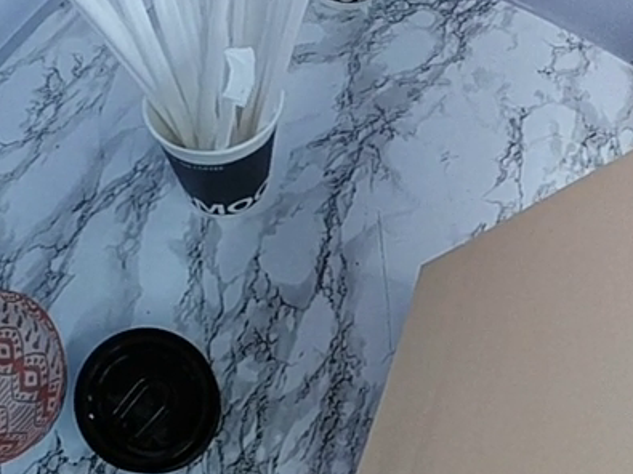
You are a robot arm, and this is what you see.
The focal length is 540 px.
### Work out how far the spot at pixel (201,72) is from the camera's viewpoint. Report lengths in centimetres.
30.4 centimetres

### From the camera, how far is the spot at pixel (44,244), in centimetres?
39.4 centimetres

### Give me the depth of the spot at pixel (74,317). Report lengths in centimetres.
37.0 centimetres

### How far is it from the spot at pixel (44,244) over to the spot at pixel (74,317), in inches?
2.8 inches

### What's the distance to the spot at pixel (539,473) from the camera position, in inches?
6.7 inches

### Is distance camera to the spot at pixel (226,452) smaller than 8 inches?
Nope

